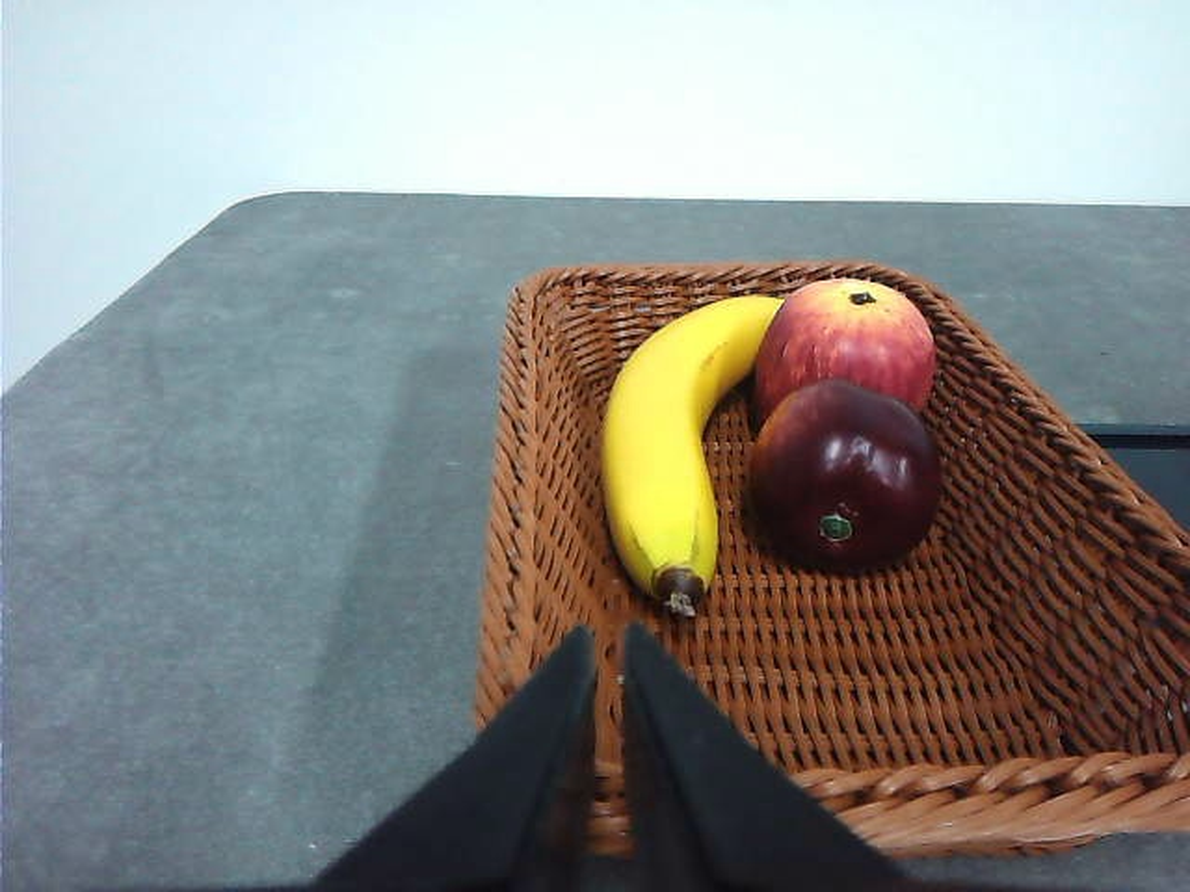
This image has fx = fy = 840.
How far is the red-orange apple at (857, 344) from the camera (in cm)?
33.3
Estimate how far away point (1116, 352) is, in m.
0.490
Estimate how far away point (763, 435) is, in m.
0.308
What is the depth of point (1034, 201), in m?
0.744
